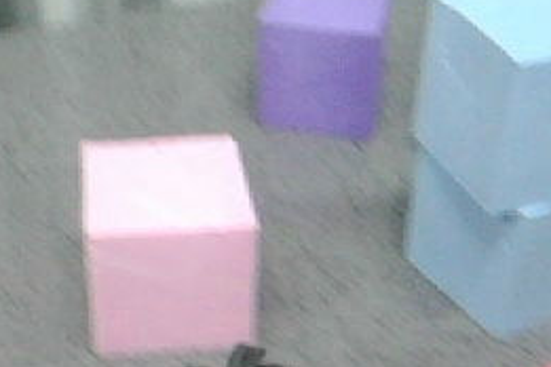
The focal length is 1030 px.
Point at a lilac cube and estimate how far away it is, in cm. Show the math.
Location: (321, 22)
Opposite edges: (259, 49), (385, 61)
Span in the image = √((385 − 259)² + (61 − 49)²) = 127 px
Physical span ≈ 6.2 cm
Distance = focal length × physical span ÷ span in the image = 1030 × 6.2 ÷ 127 = 50.3 cm
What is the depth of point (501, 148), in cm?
35.8
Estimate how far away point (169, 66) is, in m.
0.595
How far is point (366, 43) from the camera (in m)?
0.499
